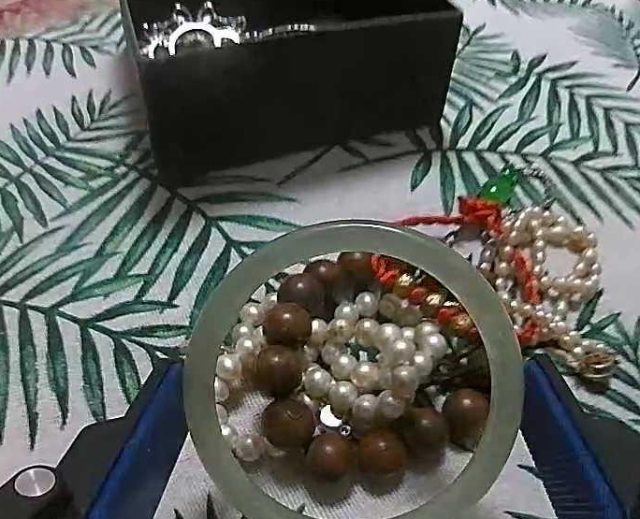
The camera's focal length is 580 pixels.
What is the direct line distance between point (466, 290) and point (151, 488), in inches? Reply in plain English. Straight-line distance, point (466, 290) to point (151, 488): 2.9 in.
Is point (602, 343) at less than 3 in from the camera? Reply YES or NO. NO
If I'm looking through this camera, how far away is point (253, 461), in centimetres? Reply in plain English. The range from the camera to point (253, 461) is 15.1 cm.
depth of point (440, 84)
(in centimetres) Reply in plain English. Along the camera's viewing axis, point (440, 84) is 23.4 cm out.
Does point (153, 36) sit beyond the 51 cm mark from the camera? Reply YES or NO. NO
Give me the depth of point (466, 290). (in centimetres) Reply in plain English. The camera is separated from point (466, 290) by 11.9 cm.
